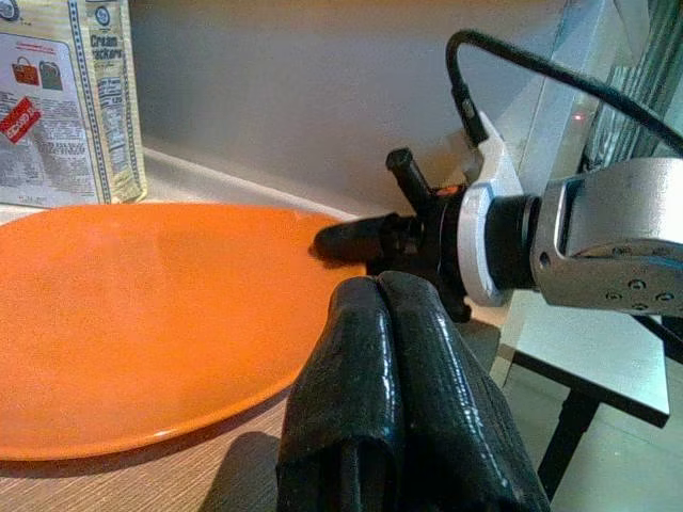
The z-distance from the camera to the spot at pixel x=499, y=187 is 221 mm.
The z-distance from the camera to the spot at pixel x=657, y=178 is 167 mm.
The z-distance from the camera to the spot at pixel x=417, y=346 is 67 mm.
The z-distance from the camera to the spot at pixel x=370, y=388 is 61 mm.
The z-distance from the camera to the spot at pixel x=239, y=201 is 418 mm.
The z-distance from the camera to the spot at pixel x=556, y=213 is 187 mm.
